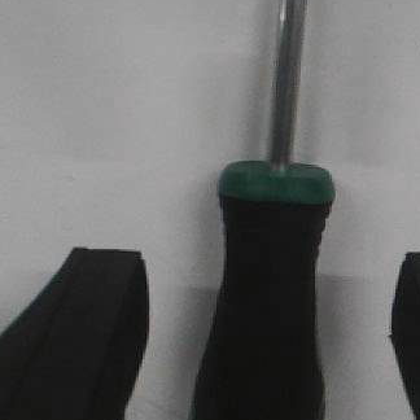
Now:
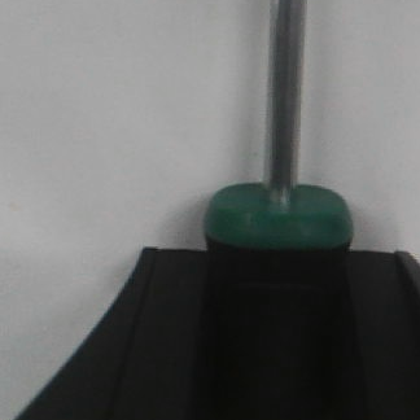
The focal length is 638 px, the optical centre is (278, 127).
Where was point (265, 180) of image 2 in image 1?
[267, 158]
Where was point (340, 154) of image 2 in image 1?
[324, 140]
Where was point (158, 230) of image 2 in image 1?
[179, 198]
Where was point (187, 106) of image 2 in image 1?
[204, 100]
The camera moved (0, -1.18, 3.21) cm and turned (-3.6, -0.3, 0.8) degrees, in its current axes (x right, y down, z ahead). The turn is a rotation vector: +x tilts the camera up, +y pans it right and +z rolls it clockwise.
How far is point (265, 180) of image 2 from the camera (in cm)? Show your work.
Match in image 1: (267, 158)
Lens distortion: small
Corrected for the turn = (267, 158) rotated by (3.6, 0.3, -0.8) degrees = (271, 118)
Shift in y = 118 - 180 = -62 px
Pixels from centre = 118 - 127 = -9 px
Depth = (focal length * move down - pixels from centre * move ahead) / shift = (638 * (-1.18) - (-9) * 3.21) / (-62) = (-752.84 - (-28.89)) / (-62) = -723.95 / (-62) = 11.7 cm
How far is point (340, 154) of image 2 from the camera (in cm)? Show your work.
Match in image 1: (324, 140)
Lens distortion: small
Corrected for the turn = (324, 140) rotated by (3.6, 0.3, -0.8) degrees = (327, 99)
Shift in y = 99 - 154 = -55 px
Pixels from centre = 99 - 127 = -28 px
Depth = (focal length * move down - pixels from centre * move ahead) / shift = (638 * (-1.18) - (-28) * 3.21) / (-55) = (-752.84 - (-89.88)) / (-55) = -662.96 / (-55) = 12.1 cm
